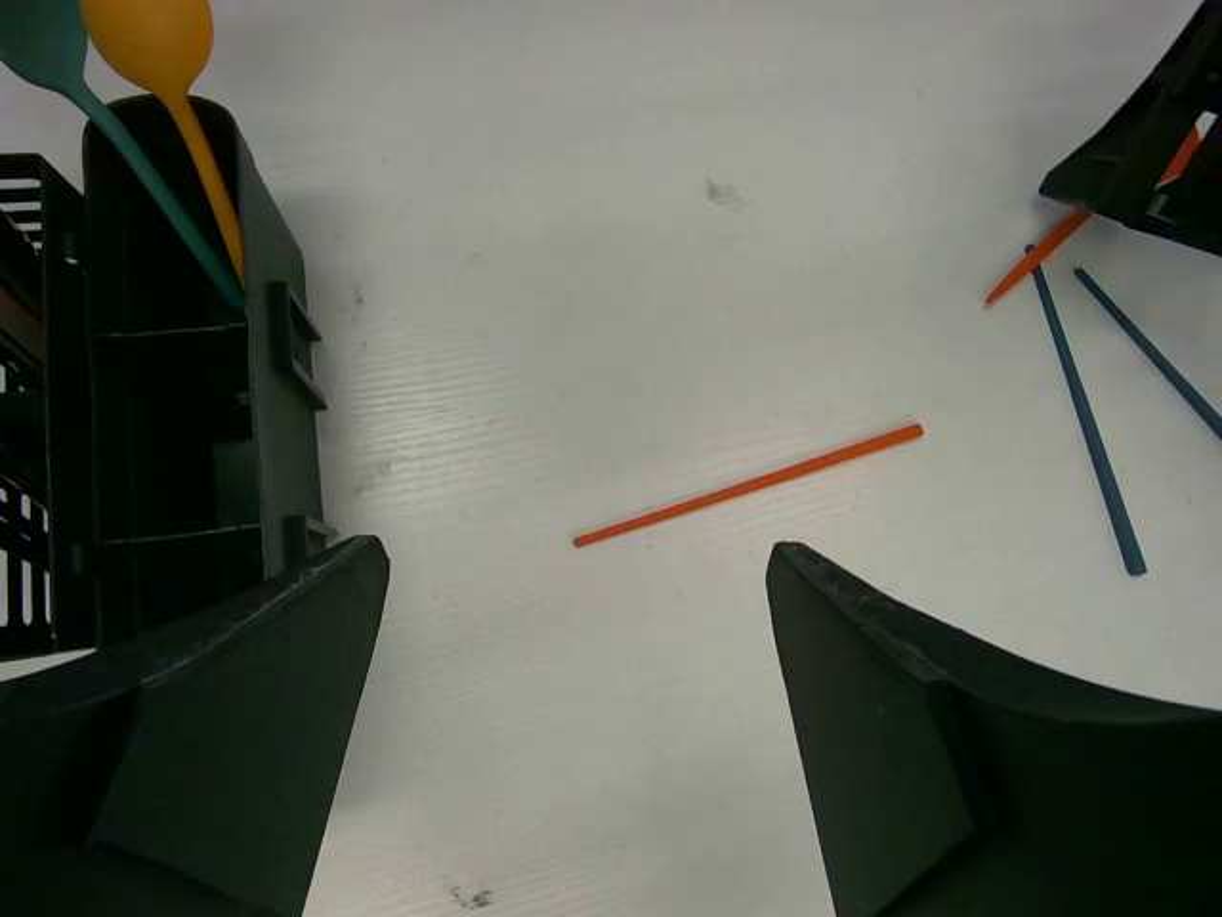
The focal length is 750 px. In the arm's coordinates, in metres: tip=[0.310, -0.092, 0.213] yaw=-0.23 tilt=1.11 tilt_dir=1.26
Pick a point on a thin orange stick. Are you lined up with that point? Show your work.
Thin orange stick: pixel (913, 430)
Going straight down, the gripper lands at: (521, 599)
Gap right in the picture ≈ 0.195 m
Gap up in the picture ≈ 0.087 m
Picture right, in the arm's axes = (cos(yaw), sin(yaw)) = (cos(-0.23), sin(-0.23)) = (0.974, -0.228)
Picture up, in the arm's axes = (-sin(yaw), cos(yaw)) = (0.228, 0.974)
Move = gap right × picture right + gap up × picture up = 0.195 × (0.974, -0.228) + 0.087 × (0.228, 0.974) = (0.210, 0.040) m
New position = tip + move = (0.310, -0.092) + (0.210, 0.040) = (0.520, -0.052) m
Distance to move = √(0.210² + 0.040²) = 0.214 m
Lined up (within 0.02 m)? 0.214 ≥ 0.02, so no
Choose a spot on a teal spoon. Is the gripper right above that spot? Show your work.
Teal spoon: pixel (44, 42)
Going straight down, the gripper lands at: (521, 599)
Gap right in the picture ≈ -0.157 m
Gap up in the picture ≈ 0.159 m
Picture right, in the arm's axes = (cos(yaw), sin(yaw)) = (cos(-0.23), sin(-0.23)) = (0.974, -0.228)
Picture up, in the arm's axes = (-sin(yaw), cos(yaw)) = (0.228, 0.974)
Move = gap right × picture right + gap up × picture up = -0.157 × (0.974, -0.228) + 0.159 × (0.228, 0.974) = (-0.117, 0.191) m
New position = tip + move = (0.310, -0.092) + (-0.117, 0.191) = (0.193, 0.099) m
Distance to move = √((-0.117)² + 0.191²) = 0.224 m
Lined up (within 0.02 m)? 0.224 ≥ 0.02, so no
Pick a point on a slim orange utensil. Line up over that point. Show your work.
Slim orange utensil: pixel (995, 295)
Going straight down, the gripper lands at: (521, 599)
Gap right in the picture ≈ 0.245 m
Gap up in the picture ≈ 0.162 m
Picture right, in the arm's axes = (cos(yaw), sin(yaw)) = (cos(-0.23), sin(-0.23)) = (0.974, -0.228)
Picture up, in the arm's axes = (-sin(yaw), cos(yaw)) = (0.228, 0.974)
Move = gap right × picture right + gap up × picture up = 0.245 × (0.974, -0.228) + 0.162 × (0.228, 0.974) = (0.276, 0.102) m
New position = tip + move = (0.310, -0.092) + (0.276, 0.102) = (0.586, 0.010) m
Distance to move = √(0.276² + 0.102²) = 0.294 m
Lined up before the move (within 0.02 m)? 0.294 ≥ 0.02, so no
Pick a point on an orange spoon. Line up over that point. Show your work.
Orange spoon: pixel (155, 42)
Going straight down, the gripper lands at: (521, 599)
Gap right in the picture ≈ -0.128 m
Gap up in the picture ≈ 0.166 m
Picture right, in the arm's axes = (cos(yaw), sin(yaw)) = (cos(-0.23), sin(-0.23)) = (0.974, -0.228)
Picture up, in the arm's axes = (-sin(yaw), cos(yaw)) = (0.228, 0.974)
Move = gap right × picture right + gap up × picture up = -0.128 × (0.974, -0.228) + 0.166 × (0.228, 0.974) = (-0.087, 0.191) m
New position = tip + move = (0.310, -0.092) + (-0.087, 0.191) = (0.223, 0.099) m
Distance to move = √((-0.087)² + 0.191²) = 0.210 m
Lined up before the move (within 0.02 m)? 0.210 ≥ 0.02, so no
